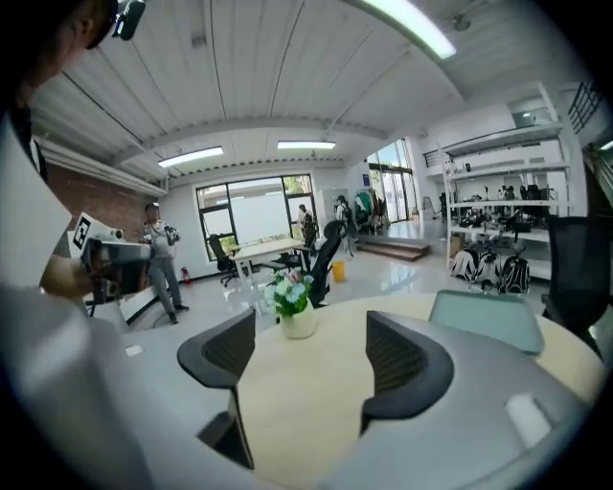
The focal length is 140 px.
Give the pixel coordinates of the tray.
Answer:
[483, 322]

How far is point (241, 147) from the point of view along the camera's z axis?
2688 mm

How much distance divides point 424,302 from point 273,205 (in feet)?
14.260

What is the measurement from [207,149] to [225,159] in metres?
1.247

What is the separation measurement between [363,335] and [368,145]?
14.235 ft

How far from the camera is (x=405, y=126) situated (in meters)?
2.246

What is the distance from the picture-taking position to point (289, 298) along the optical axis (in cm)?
37.5

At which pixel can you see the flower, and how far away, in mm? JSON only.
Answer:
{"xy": [293, 304], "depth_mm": 373}

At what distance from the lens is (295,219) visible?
4.491 m

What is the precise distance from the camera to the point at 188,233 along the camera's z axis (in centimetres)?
339.4

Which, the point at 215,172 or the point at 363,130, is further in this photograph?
the point at 215,172

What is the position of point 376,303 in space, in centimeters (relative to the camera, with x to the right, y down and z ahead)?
(24.6, 22.3, 46.3)

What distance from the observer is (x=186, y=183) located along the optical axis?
3.090 metres

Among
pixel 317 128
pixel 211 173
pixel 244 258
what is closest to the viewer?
pixel 244 258

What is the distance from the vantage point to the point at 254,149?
9.535 feet

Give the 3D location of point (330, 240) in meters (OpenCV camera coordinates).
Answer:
(0.180, -0.006, 1.118)

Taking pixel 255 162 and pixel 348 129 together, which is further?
pixel 255 162

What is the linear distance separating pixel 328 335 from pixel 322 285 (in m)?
0.938

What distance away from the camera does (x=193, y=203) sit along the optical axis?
337.3cm
